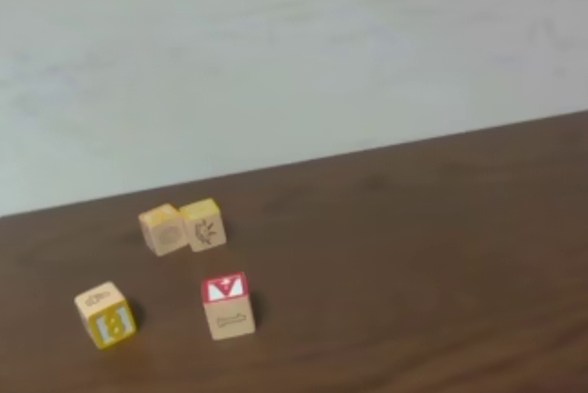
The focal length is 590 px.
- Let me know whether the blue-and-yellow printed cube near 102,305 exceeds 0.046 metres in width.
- No.
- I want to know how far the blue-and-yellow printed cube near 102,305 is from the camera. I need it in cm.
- 39.5 centimetres.
